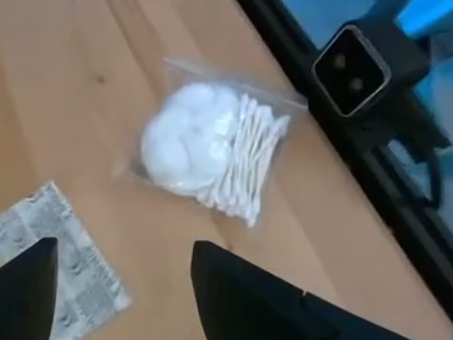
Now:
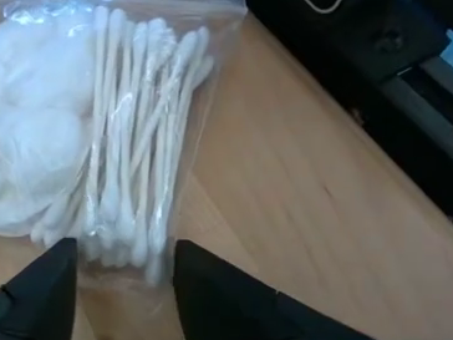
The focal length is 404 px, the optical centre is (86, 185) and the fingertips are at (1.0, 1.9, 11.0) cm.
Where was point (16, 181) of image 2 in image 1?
[198, 169]
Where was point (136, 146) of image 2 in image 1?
[250, 164]
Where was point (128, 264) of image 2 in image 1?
[240, 216]
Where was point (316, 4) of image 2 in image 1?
[341, 111]
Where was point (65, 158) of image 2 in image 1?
[220, 164]
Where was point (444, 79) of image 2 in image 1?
[387, 155]
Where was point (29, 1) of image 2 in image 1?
[197, 76]
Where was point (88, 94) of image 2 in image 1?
[232, 136]
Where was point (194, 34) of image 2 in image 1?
[283, 118]
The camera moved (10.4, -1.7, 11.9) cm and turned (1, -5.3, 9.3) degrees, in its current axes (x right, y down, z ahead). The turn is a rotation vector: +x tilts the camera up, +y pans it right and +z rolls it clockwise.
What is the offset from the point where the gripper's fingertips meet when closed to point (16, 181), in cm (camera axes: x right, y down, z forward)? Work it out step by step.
In image 1: (198, 169)
Lens distortion: small
With the camera's turn undone = (198, 169) rotated by (-1, 5.3, -9.3) degrees = (235, 154)
Shift in x = 235 - 16 = 219 px
Pixels from centre = 235 - 86 = 149 px
Depth = (focal length * move right - pixels from centre * move ahead) / shift = (404 * 10.4 - 149 * 11.9) / 219 = (4201.6 - 1773.1) / 219 = 2428.5 / 219 = 11.1 cm
Right of the camera = (x - centre x) * depth / focal length = (16 - 86) * 11.1 / 404 = -1.9 cm
Down from the camera = (y - centre y) * depth / focal length = (181 - 185) * 11.1 / 404 = -0.1 cm
Offset = (right, down, depth) - fingertips = (-1.9, -0.1, 11.1) - (1.0, 1.9, 11.0) = (-2.9, -2.0, 0.1) cm
Would the fingertips close on that exact spot? no
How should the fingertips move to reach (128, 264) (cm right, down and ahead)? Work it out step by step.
In image 1: (240, 216)
Lens distortion: small
With the camera's turn undone = (240, 216) rotated by (-1, 5.3, -9.3) degrees = (288, 195)
Shift in x = 288 - 128 = 160 px
Pixels from centre = 288 - 86 = 202 px
Depth = (focal length * move right - pixels from centre * move ahead) / shift = (404 * 10.4 - 202 * 11.9) / 160 = (4201.6 - 2403.8) / 160 = 1797.8 / 160 = 11.2 cm
Right of the camera = (x - centre x) * depth / focal length = (128 - 86) * 11.2 / 404 = 1.2 cm
Down from the camera = (y - centre y) * depth / focal length = (264 - 185) * 11.2 / 404 = 2.2 cm
Offset = (right, down, depth) - fingertips = (1.2, 2.2, 11.2) - (1.0, 1.9, 11.0) = (0.2, 0.3, 0.2) cm
Would the fingertips close on that exact spot? yes
